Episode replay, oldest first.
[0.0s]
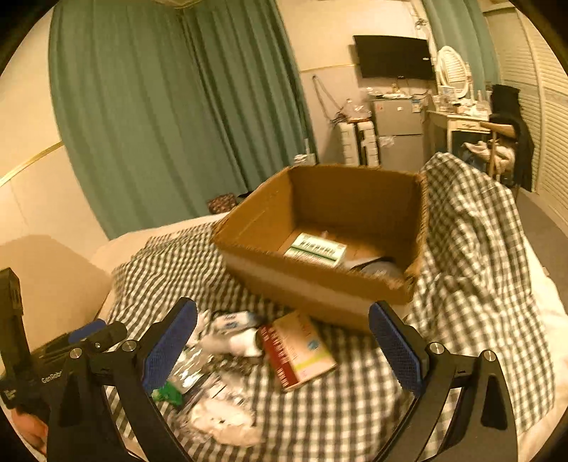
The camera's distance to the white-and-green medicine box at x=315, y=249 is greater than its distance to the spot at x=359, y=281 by 4.4 inches.
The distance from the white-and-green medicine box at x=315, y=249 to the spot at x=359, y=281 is 4.7 inches.
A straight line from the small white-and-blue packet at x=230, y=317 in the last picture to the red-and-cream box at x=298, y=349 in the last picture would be 4.1 inches long.
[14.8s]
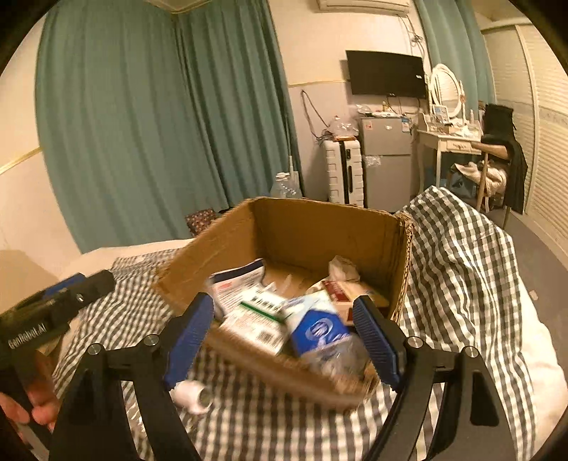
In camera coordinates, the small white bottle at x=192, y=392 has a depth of 8.8 inches.
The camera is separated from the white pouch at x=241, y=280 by 12.6 inches.
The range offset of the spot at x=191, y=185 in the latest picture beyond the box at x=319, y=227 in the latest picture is 58.8 inches.
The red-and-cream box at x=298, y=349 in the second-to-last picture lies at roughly 10.5 inches from the camera.
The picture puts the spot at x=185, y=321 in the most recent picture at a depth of 3.5 inches.
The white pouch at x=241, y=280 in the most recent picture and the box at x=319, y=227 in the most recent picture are 5.8 inches apart.
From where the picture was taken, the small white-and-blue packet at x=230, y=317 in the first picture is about 11.5 inches away.
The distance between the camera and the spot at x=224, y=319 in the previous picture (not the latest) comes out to 11.5 inches.
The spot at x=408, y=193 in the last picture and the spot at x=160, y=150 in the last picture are 77.6 inches apart.
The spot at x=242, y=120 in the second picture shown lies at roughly 72.8 inches from the camera.
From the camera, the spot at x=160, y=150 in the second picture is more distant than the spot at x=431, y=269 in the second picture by 41.2 inches.
